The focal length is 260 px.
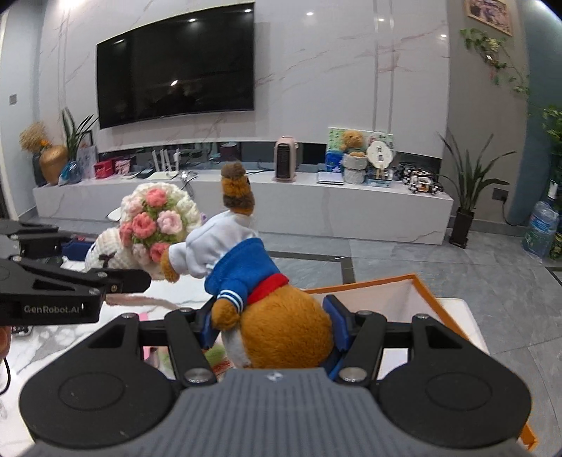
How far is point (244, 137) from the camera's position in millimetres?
1566

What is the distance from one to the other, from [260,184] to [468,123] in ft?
4.70

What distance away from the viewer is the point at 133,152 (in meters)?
1.73

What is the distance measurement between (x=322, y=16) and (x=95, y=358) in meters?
1.73

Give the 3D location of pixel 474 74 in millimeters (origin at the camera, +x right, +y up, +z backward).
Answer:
(1286, 1056, -1094)

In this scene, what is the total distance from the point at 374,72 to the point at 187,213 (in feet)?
5.14

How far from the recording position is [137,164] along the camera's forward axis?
1754 mm

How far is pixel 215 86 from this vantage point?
4.387ft

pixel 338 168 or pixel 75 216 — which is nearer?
pixel 338 168

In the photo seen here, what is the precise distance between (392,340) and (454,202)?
1.88m

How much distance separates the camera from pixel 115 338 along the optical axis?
0.07m

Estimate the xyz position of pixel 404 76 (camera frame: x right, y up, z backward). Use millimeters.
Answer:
(761, 955, -1223)

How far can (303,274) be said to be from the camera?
47.56 inches

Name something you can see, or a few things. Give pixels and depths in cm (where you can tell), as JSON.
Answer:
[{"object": "orange box", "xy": [443, 313], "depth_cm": 26.6}, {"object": "brown plush bear", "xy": [281, 323], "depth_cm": 10.7}, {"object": "long low cabinet", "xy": [316, 207], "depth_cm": 143.8}, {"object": "white marble table", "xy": [46, 345]}]

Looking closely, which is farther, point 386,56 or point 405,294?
point 386,56

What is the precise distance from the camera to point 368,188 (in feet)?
4.50

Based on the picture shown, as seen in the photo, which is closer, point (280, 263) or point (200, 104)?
point (280, 263)

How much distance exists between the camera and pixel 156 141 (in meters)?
1.64
